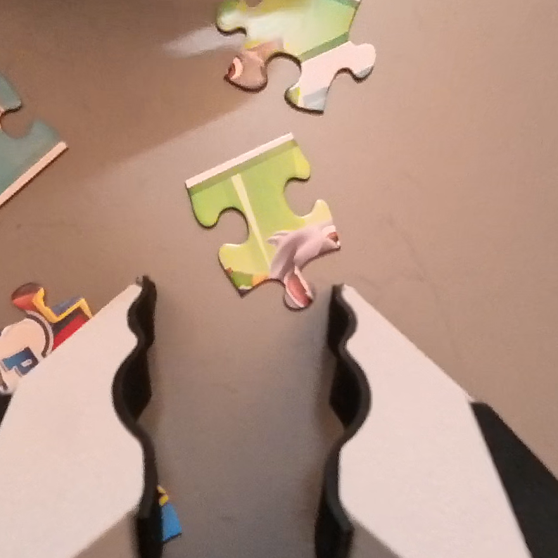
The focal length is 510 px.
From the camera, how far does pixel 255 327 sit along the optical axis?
6.10 inches

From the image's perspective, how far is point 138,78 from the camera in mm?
164

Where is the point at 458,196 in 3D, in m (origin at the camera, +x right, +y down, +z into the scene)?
(0.055, -0.024, 0.167)

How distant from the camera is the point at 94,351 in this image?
9.9 cm

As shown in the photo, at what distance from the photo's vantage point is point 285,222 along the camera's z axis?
0.160 metres

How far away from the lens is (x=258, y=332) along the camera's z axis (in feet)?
0.508

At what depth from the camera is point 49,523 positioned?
64 mm

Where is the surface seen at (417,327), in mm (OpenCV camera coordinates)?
(41, 16, 159)

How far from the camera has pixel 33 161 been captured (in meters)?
0.156

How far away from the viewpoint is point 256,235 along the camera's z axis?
0.158 m

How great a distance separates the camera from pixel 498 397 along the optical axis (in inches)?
6.21
